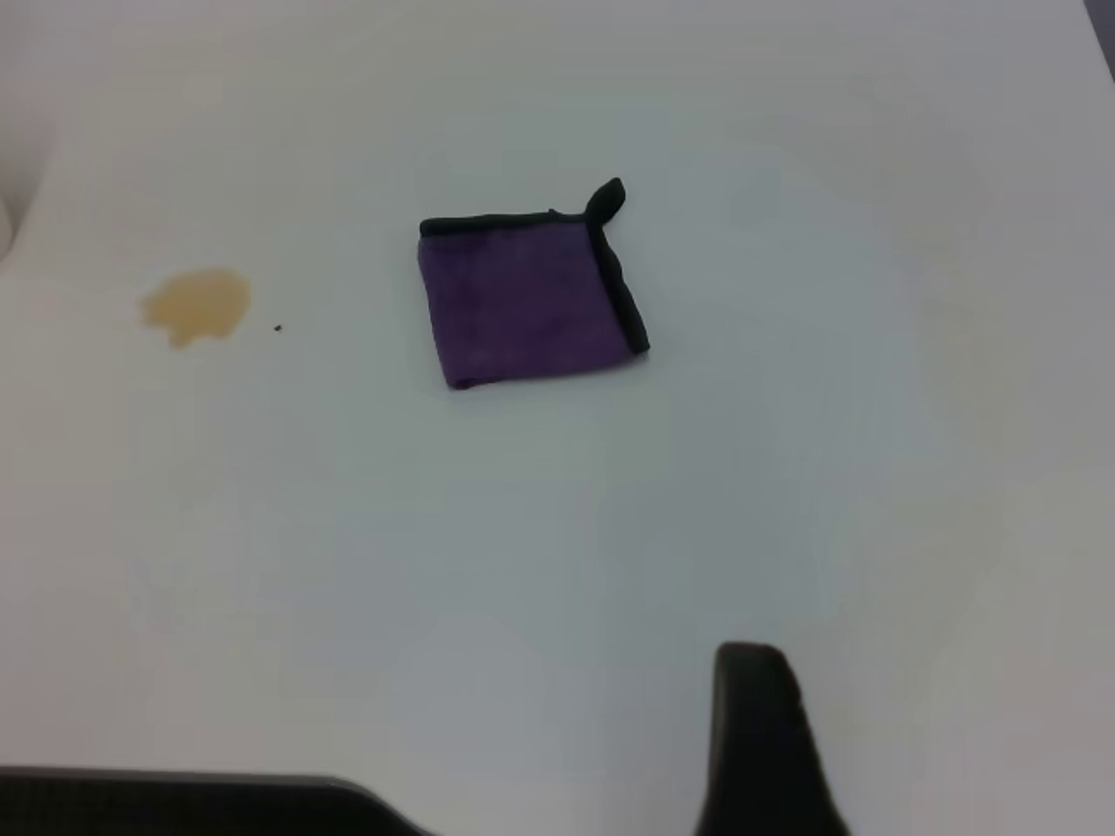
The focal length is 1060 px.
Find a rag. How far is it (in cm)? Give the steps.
Position in the image: (528, 302)
Edges: (430, 310), (621, 271)
Apparent span = sqrt((621 - 430)^2 + (310 - 271)^2) = 195 px
Physical span: about 11.0 cm
Distance = focal length * physical span / apparent span = 1060 * 11.0 / 195 = 59.8 cm
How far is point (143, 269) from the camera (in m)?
0.61
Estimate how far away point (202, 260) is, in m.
0.61
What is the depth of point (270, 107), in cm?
67.8
